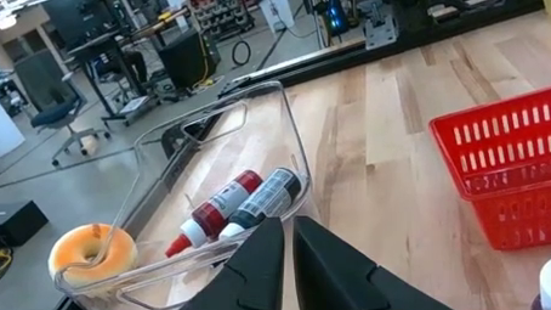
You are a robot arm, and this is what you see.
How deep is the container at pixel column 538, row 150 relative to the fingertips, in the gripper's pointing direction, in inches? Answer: 7.7
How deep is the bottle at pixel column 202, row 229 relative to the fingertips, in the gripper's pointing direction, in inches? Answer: 9.0
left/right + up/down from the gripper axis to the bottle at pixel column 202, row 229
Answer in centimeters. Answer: left: 5.8; down: 13.0
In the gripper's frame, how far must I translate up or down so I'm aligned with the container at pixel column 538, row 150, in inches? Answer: down: 1.6
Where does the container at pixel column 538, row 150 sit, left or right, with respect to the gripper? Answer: right
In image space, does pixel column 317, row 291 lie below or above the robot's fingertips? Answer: below
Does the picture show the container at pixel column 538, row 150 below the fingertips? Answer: no
